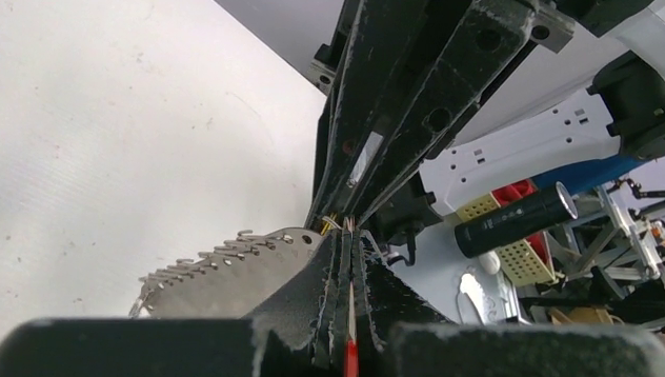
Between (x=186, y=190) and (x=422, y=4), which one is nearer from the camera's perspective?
(x=422, y=4)

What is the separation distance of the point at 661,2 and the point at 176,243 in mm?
413

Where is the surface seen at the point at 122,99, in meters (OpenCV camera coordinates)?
(-0.200, -0.085, 0.444)

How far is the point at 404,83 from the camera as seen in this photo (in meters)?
0.165

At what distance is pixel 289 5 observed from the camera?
0.682 m

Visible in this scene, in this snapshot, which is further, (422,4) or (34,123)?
(34,123)

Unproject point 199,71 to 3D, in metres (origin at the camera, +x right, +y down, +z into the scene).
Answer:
(-0.155, -0.138, 0.543)

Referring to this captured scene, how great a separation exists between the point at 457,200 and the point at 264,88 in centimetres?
30.2

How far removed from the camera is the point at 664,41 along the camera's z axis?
0.306 meters

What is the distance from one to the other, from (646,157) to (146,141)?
1.552 feet

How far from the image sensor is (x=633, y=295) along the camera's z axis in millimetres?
3276

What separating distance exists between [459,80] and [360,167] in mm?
50

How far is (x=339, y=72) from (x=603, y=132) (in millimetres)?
335

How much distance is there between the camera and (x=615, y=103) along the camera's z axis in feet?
1.331

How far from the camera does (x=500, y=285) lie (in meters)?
0.943

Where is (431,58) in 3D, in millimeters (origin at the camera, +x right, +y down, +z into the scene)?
(36, -46, 160)

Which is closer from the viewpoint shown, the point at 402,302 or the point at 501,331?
the point at 501,331

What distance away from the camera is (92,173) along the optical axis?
0.389 meters

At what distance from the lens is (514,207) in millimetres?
794

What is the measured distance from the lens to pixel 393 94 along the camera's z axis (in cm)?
16.6

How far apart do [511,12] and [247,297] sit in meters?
0.154

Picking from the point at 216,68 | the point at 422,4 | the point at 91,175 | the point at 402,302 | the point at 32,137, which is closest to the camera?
the point at 402,302

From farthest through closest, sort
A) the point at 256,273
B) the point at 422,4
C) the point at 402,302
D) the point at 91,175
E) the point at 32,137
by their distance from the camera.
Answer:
the point at 91,175
the point at 32,137
the point at 256,273
the point at 422,4
the point at 402,302
